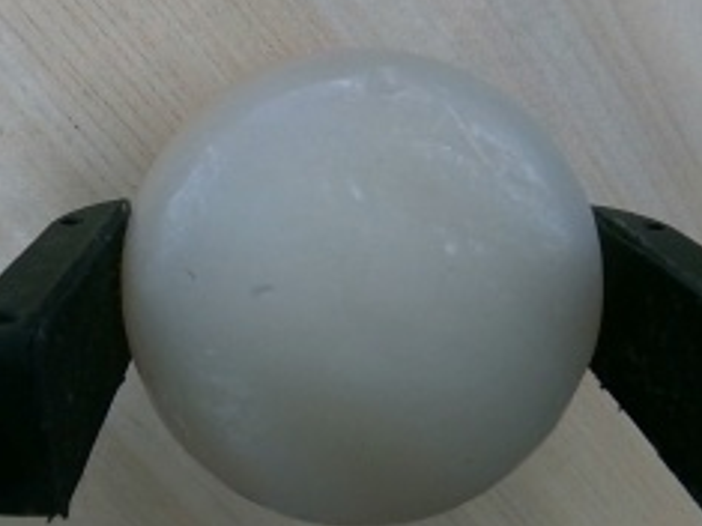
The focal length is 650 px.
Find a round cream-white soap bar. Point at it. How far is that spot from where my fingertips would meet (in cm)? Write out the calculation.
Where the fingertips would meet: at (346, 240), depth ≈ 11.2 cm
Round cream-white soap bar: at (362, 282), depth ≈ 7.4 cm
Ahead = object depth - fingertip depth = 7.4 - 11.2 = -3.8 cm
Right of the fingertips ≈ -0.1 cm
Down from the fingertips ≈ 0.3 cm
Straight-line distance = √(ahead² + right² + down²) = √((-3.8)² + (-0.1)² + 0.3²) = 3.8 cm
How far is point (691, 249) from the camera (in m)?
0.081
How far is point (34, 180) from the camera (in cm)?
11.8
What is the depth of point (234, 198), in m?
0.074
